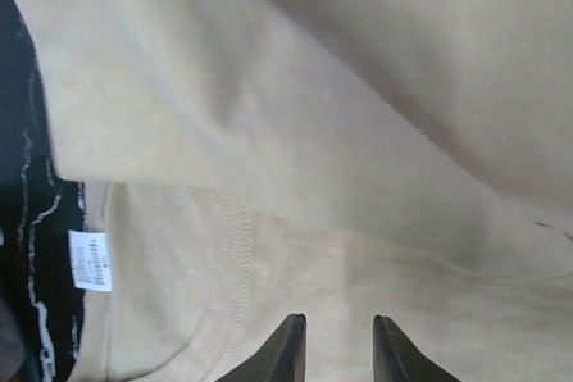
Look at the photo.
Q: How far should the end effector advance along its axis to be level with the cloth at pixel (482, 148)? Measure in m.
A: The cloth at pixel (482, 148) is 0.051 m ahead.
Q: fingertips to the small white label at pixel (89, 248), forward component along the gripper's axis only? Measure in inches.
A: The small white label at pixel (89, 248): 3.4 in.
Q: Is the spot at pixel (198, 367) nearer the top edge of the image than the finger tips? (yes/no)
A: No.
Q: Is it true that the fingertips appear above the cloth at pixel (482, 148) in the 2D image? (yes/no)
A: No.
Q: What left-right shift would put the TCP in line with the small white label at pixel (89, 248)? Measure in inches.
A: 4.9 in left, more or less.
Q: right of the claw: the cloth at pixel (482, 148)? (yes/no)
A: yes
